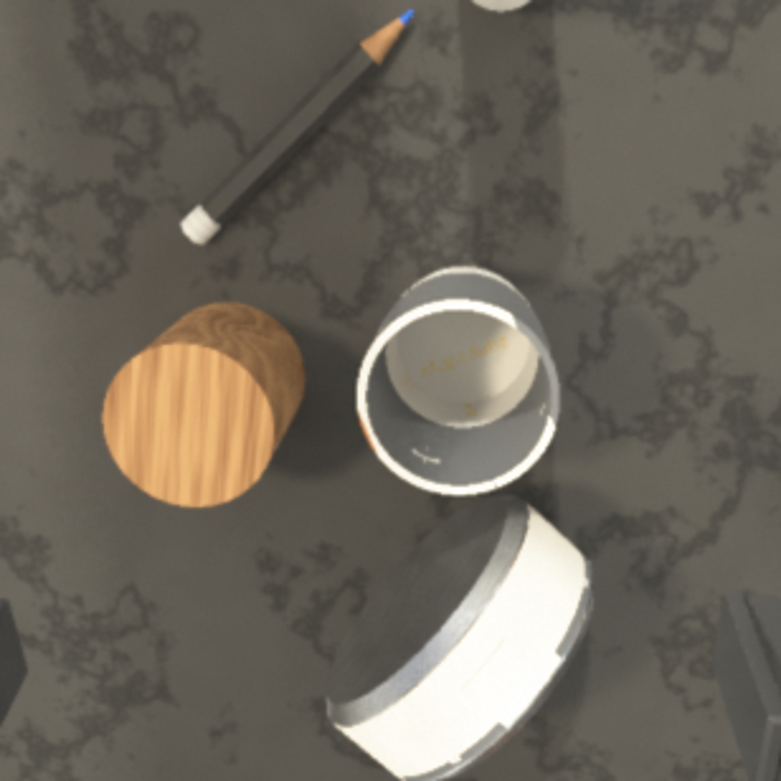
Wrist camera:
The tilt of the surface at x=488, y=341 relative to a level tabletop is 0°.
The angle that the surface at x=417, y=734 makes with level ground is 17°.
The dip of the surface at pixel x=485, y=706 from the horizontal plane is 10°.
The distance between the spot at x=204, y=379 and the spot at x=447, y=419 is 7.7 cm.
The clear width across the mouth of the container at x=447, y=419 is 4.7 cm.
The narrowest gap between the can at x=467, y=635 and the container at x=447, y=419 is 1.6 cm.
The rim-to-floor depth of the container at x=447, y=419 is 6.3 cm.
